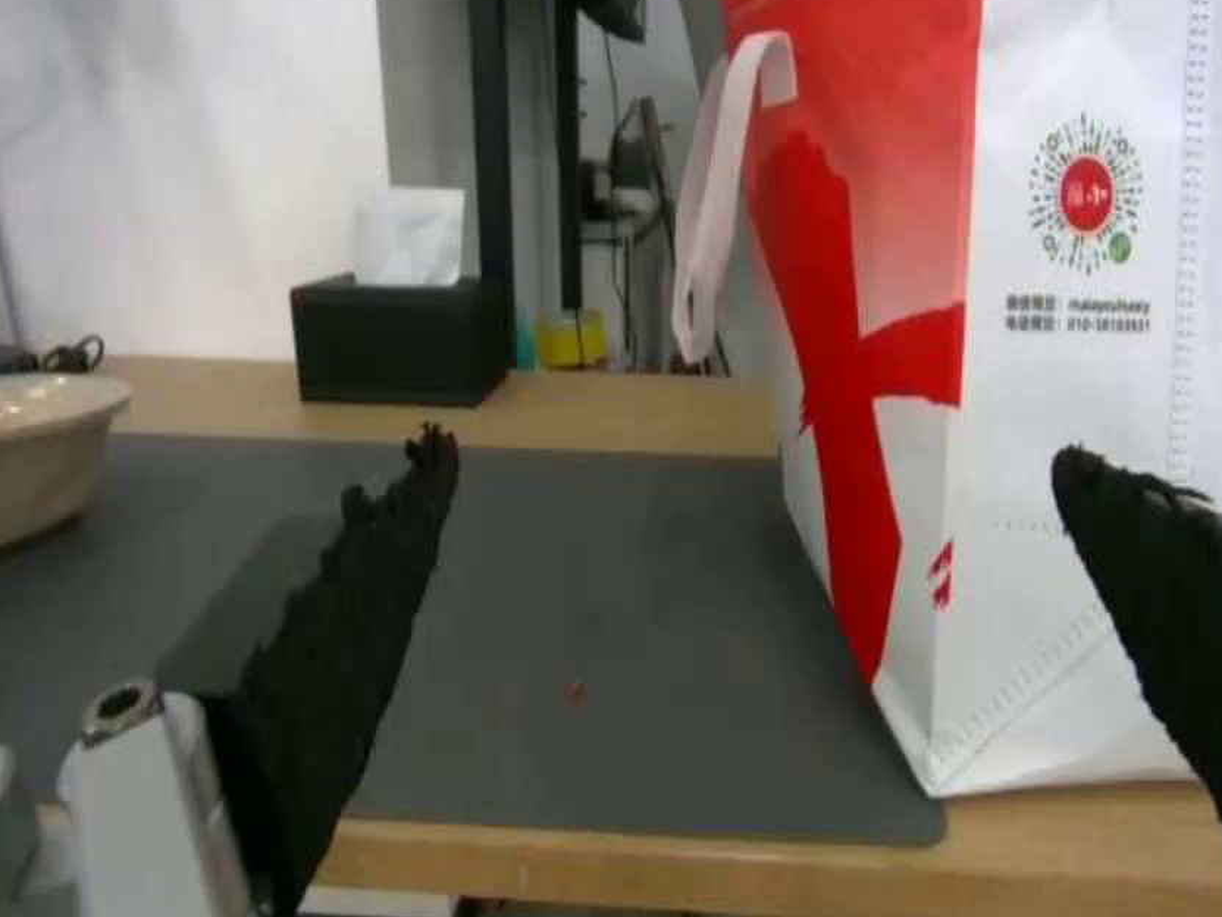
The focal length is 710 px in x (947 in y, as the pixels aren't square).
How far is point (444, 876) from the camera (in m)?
0.314
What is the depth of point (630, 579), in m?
0.483
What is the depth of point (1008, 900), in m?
0.303
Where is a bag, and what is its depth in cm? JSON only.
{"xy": [1090, 371], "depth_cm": 28.6}
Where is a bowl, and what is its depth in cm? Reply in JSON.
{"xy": [41, 440], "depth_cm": 46.8}
